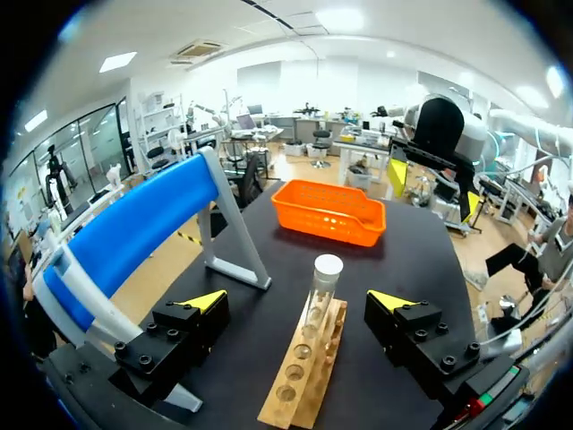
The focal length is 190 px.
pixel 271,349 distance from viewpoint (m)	0.3
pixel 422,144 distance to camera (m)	0.2
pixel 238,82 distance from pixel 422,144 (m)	6.6
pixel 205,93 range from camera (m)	4.1
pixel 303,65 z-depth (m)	3.9
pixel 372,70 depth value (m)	3.3
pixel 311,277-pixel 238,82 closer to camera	pixel 311,277
